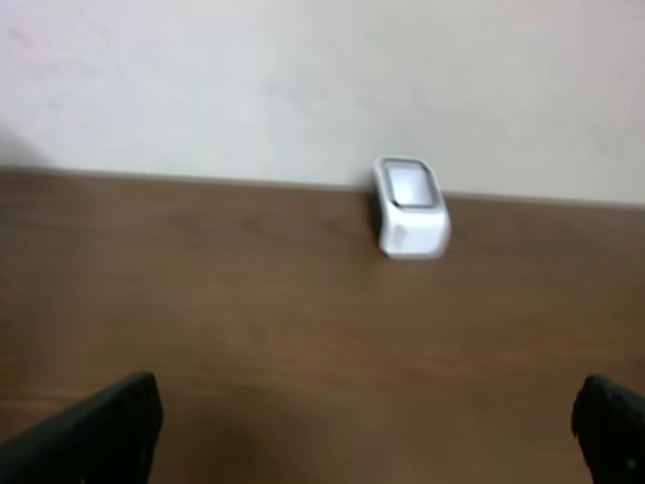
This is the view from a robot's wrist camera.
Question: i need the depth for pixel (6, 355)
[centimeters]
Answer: about 39.3 cm

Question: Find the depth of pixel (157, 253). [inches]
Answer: about 20.1 in

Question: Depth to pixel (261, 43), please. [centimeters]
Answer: about 52.9 cm

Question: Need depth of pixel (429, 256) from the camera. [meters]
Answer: about 0.589 m

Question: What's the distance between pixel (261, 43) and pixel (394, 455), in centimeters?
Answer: about 47.0 cm

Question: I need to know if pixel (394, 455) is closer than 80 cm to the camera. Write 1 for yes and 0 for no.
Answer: 1

